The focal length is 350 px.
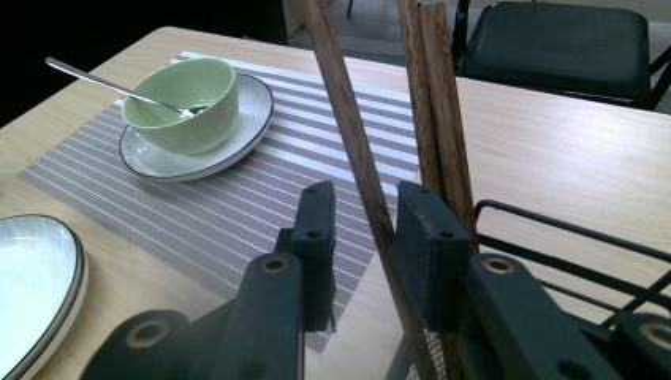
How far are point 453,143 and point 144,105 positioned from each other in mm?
372

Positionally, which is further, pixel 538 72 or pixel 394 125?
pixel 538 72

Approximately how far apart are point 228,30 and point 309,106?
57.75 inches

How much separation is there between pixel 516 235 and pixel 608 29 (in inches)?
33.78

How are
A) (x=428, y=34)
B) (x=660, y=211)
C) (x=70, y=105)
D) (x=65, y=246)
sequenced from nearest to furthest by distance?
(x=428, y=34)
(x=660, y=211)
(x=65, y=246)
(x=70, y=105)

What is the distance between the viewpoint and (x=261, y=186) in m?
0.36

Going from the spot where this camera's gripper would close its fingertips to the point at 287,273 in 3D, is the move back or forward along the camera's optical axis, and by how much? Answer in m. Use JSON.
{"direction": "back", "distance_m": 0.046}

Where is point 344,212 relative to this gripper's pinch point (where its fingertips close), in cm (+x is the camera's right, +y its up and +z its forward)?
(0.0, -1.6, 20.7)

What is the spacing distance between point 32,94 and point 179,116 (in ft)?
3.77

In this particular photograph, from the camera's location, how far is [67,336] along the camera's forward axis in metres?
0.28

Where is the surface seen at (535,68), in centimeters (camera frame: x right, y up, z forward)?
(45.4, 27.1, 77.2)

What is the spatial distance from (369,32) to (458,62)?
3.672ft

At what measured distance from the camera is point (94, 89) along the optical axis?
1.771 feet

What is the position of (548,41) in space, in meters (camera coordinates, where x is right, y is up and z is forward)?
(0.515, 0.354, 0.823)

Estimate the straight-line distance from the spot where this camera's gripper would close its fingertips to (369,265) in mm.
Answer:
181

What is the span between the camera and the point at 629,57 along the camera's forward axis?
0.75 m

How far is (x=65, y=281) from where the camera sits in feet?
0.97

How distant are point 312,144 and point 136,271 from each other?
21.2cm

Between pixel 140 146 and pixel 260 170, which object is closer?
pixel 260 170

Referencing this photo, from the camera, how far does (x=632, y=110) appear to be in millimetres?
350

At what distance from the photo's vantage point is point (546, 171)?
0.32m

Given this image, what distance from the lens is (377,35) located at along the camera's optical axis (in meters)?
1.80

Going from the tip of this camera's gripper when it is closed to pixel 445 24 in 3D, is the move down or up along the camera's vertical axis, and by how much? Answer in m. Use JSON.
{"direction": "up", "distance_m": 0.066}

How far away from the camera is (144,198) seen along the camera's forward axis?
1.210 ft

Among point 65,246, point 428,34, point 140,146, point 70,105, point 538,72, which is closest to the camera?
point 428,34

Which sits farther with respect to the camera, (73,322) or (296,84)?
(296,84)

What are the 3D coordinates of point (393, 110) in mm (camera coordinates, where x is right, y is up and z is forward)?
(68, 92, 402)
